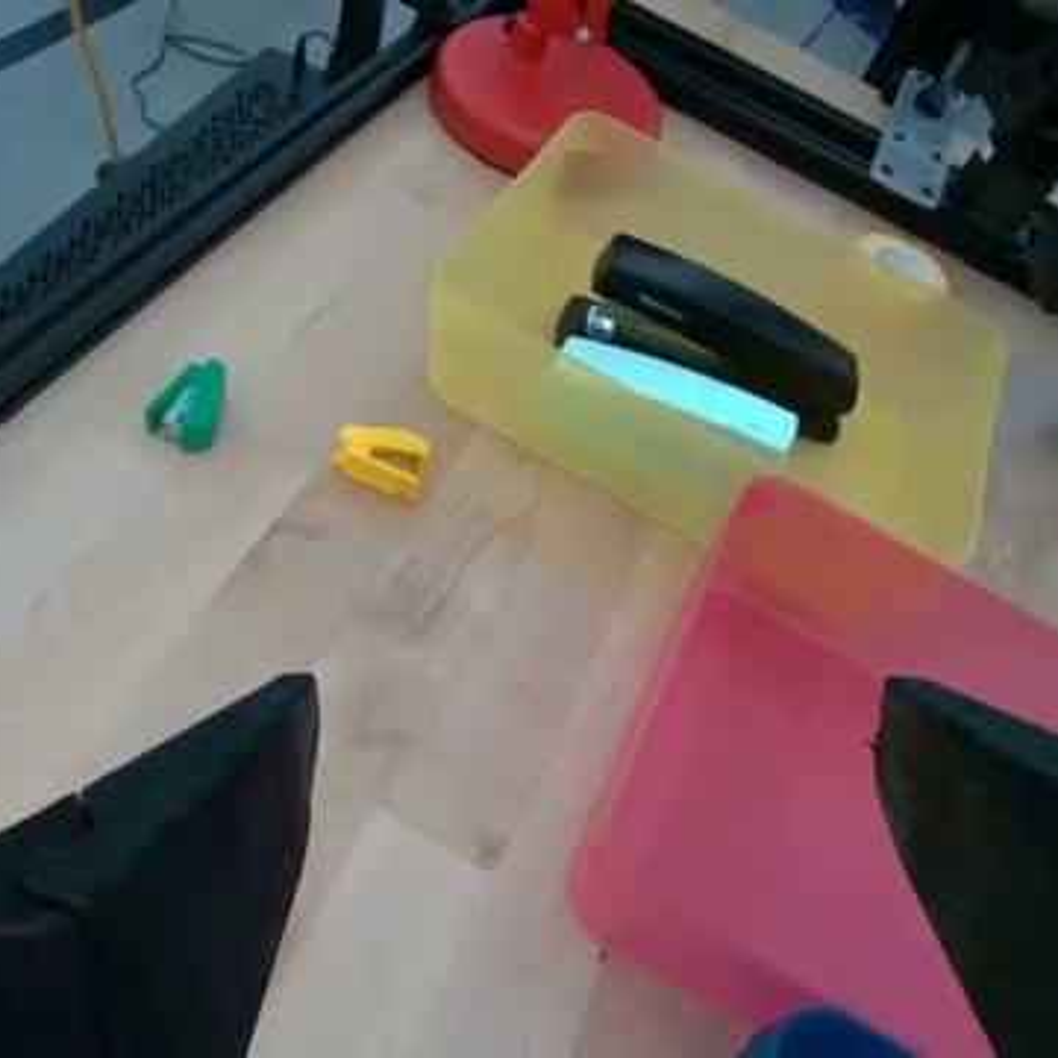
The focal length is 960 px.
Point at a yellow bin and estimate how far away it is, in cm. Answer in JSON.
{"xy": [606, 186], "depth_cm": 52.6}
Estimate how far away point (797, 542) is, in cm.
39.6
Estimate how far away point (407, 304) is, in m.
0.48
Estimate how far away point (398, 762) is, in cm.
34.5
